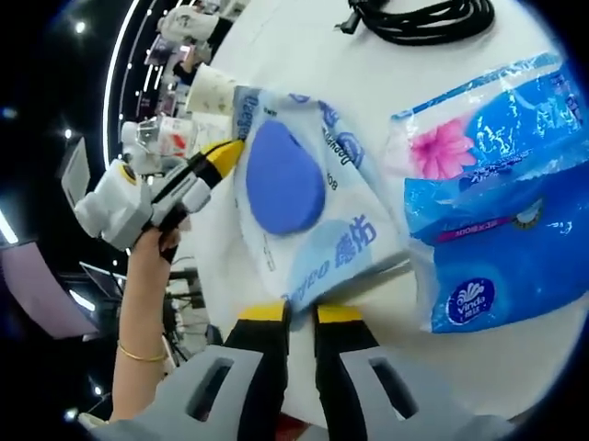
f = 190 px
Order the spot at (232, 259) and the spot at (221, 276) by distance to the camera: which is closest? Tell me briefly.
It looks like the spot at (232, 259) is nearer.
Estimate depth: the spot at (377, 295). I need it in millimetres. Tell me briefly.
Approximately 92 mm.
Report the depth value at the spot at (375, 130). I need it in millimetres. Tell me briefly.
It's 94 mm away.
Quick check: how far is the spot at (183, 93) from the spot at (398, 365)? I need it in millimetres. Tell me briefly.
It's about 3756 mm.
